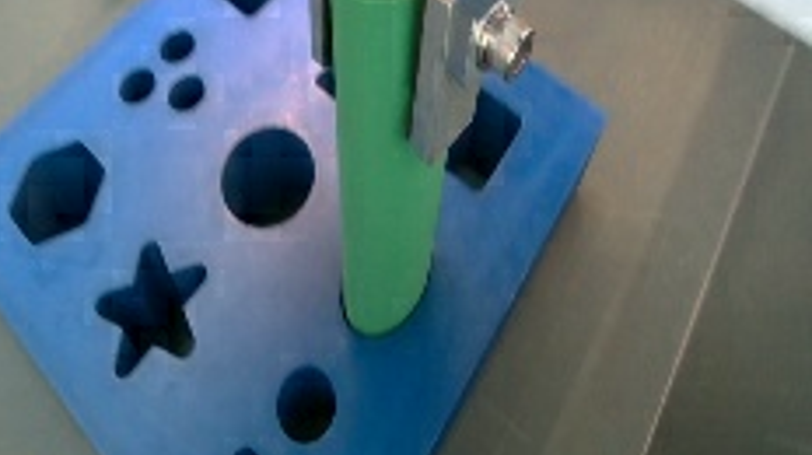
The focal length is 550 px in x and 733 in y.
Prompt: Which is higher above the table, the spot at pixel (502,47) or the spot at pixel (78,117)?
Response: the spot at pixel (502,47)

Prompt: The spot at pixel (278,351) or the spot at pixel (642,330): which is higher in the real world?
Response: the spot at pixel (278,351)

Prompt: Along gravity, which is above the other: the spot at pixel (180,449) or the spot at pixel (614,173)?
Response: the spot at pixel (180,449)

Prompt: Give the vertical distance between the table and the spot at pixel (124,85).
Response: 1.9 in

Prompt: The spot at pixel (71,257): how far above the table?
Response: 2.0 in

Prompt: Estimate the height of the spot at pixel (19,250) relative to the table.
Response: 2.0 in

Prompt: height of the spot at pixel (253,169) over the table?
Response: 1.2 in

